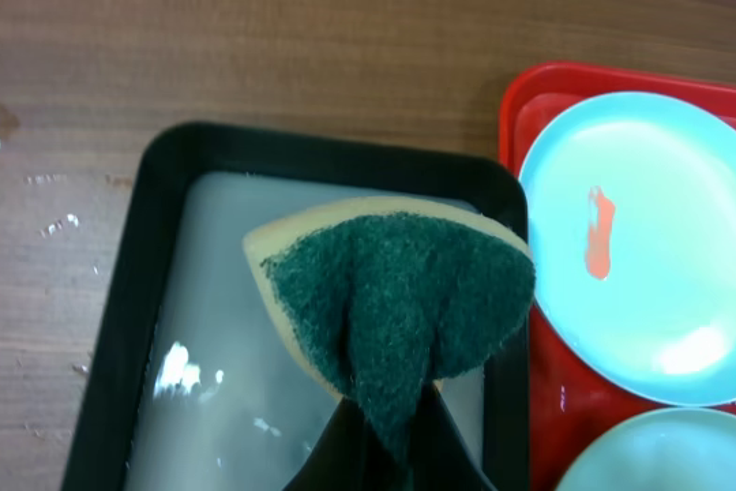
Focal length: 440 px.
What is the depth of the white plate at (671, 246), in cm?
26.7
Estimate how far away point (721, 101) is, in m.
0.302
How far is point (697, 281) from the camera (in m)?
0.267
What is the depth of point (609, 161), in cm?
28.1
